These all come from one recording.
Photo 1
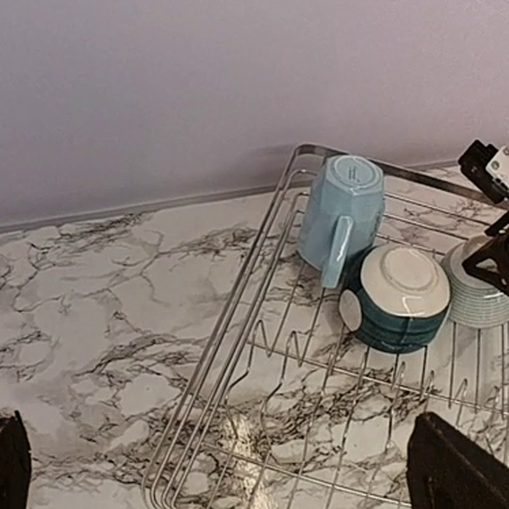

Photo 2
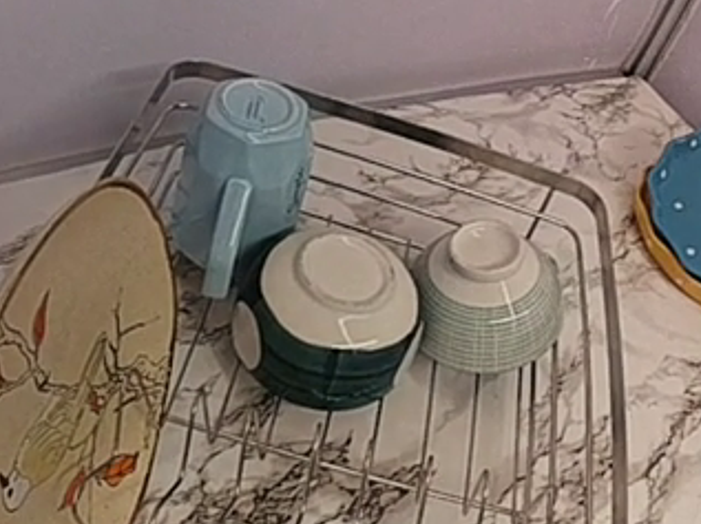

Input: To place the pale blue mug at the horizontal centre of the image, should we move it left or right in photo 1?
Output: left
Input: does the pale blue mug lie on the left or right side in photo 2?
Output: left
